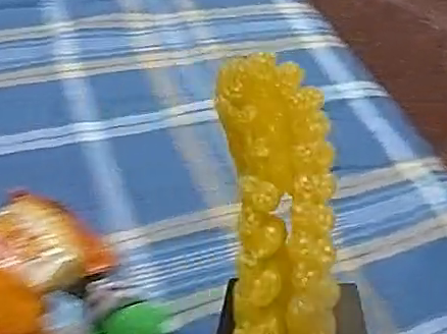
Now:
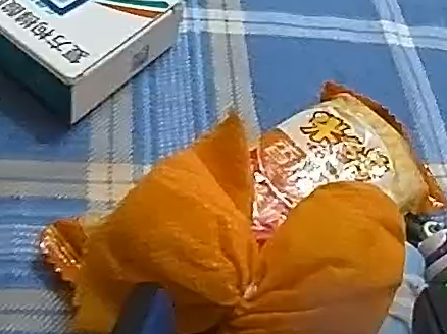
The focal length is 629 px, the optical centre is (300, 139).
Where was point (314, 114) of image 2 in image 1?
out of view
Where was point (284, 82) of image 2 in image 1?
out of view
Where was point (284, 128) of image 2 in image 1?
out of view
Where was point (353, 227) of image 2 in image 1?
out of view
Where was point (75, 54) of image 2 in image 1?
out of view
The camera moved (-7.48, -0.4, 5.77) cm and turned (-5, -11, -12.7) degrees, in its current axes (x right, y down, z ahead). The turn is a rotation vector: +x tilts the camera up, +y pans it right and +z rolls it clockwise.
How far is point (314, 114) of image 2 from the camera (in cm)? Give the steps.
Match in image 1: out of view, so can't triangulate
Depth by eye ≈ 17.2 cm
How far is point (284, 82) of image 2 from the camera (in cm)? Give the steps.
Match in image 1: out of view, so can't triangulate
Depth by eye ≈ 20.5 cm
